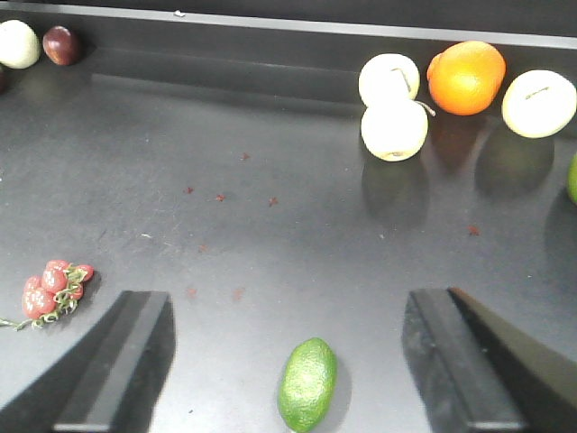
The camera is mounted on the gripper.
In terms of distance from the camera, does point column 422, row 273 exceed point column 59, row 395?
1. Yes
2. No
1.

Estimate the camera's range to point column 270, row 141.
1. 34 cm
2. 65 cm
2.

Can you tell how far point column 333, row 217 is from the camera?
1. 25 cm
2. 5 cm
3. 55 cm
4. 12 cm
3.

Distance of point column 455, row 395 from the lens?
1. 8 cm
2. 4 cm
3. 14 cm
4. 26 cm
1.

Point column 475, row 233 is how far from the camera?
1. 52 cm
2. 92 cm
1.

